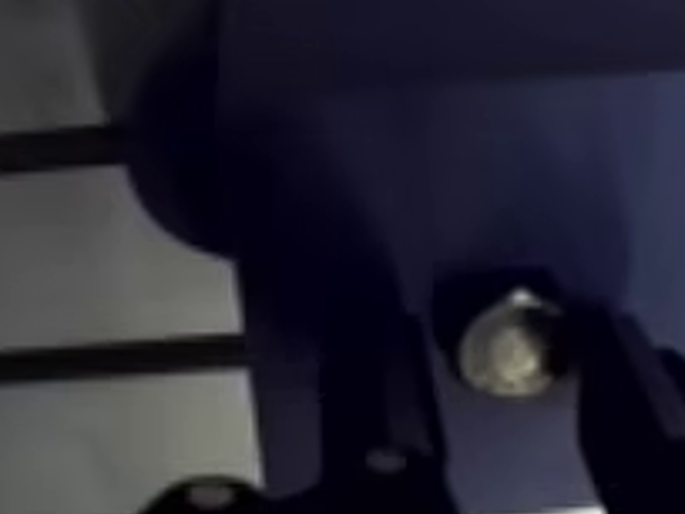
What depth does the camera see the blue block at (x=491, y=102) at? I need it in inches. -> That's 6.5 in.
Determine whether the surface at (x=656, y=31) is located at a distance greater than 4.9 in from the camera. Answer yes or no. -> yes
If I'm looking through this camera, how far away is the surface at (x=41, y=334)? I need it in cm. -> Roughly 26.3 cm.
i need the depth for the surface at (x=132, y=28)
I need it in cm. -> Estimated at 22.9 cm.
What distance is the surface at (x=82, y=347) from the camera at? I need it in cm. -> That's 27.2 cm.
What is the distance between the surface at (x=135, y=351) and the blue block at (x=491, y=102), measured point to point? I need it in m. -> I get 0.131 m.
